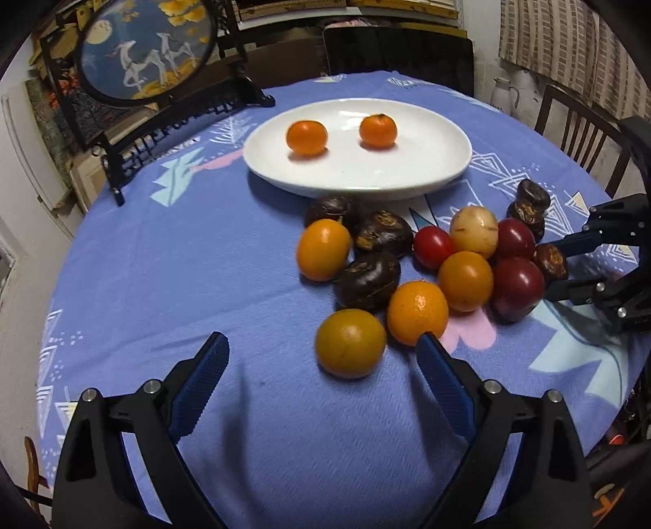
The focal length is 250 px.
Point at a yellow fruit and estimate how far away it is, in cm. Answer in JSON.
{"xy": [351, 340], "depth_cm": 11.1}
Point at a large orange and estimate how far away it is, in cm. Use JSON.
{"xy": [464, 274], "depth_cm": 12.5}
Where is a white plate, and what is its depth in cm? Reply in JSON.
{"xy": [432, 151], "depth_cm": 25.0}
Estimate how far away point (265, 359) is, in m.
0.141
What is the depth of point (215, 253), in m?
0.201
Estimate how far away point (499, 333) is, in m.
0.126
